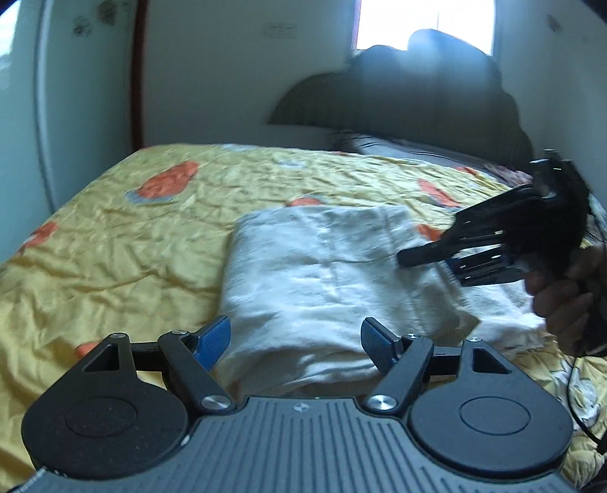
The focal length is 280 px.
Please tell me the depth of the spot at (x=394, y=305) as seen from the camera.
0.215 metres
Tell me which of the spot at (x=475, y=62) and the spot at (x=485, y=121) is more distant from the lens.
The spot at (x=485, y=121)
What's the extra depth of the spot at (x=334, y=27) beyond the spot at (x=400, y=270)?
0.859 metres
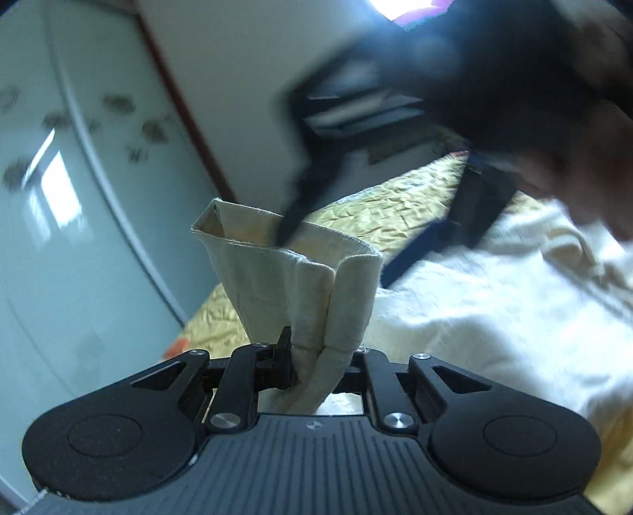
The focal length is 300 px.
Please tell me the depth of the spot at (x=83, y=407) as seen from the camera.
0.050 metres
Tell me which of the spot at (x=395, y=487) and the spot at (x=307, y=123) is more distant from the lens.
The spot at (x=307, y=123)
What's the extra depth of the spot at (x=160, y=209) beyond the spot at (x=300, y=213)?
0.854 metres
